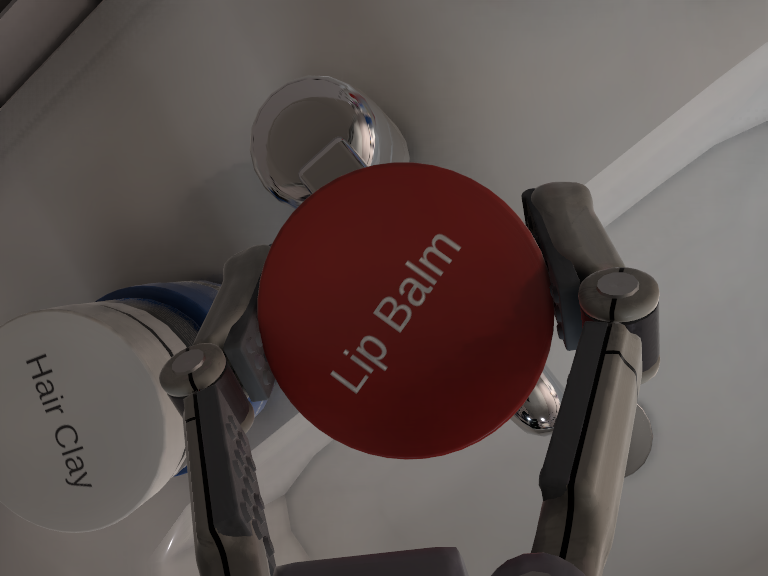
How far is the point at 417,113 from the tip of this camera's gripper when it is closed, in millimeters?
177

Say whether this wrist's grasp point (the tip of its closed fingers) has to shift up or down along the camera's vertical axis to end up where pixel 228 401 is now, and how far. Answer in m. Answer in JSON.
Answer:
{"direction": "down", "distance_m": 0.023}

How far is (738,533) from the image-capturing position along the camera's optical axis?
0.382 meters

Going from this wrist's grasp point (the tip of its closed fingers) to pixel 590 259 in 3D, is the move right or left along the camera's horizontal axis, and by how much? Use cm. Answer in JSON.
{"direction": "right", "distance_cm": 3.1}

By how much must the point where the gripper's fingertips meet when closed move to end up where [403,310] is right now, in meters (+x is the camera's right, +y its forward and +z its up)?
(-0.001, -0.015, -0.007)

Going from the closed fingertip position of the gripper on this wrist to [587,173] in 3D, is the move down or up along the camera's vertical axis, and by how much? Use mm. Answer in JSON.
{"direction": "up", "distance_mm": 49}

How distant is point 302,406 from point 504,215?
0.172ft

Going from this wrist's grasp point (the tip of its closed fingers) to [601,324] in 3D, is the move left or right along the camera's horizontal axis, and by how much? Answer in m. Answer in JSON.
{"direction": "right", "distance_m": 0.028}

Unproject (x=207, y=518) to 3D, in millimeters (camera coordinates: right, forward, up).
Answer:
(-23, 82, -30)

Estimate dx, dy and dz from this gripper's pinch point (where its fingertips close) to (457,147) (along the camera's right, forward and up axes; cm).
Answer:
(3.0, 15.7, 6.3)

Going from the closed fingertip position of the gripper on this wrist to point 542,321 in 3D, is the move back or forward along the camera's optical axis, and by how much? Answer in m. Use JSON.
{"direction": "back", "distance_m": 0.019}

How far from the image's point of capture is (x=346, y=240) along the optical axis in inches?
4.52

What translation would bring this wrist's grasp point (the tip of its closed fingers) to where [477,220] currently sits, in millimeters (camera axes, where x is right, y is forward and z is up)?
(13, -19, 10)

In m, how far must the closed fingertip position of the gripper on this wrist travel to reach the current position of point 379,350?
0.020

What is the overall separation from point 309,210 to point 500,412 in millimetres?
51

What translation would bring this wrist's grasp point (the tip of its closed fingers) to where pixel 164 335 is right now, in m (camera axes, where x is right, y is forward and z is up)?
(-0.084, 0.095, -0.020)

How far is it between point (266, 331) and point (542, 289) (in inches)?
2.06

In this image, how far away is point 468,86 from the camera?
28.3 cm

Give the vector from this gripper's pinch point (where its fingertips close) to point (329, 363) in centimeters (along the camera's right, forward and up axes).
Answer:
(-1.5, -1.2, -1.7)

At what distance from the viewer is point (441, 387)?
11.4 cm
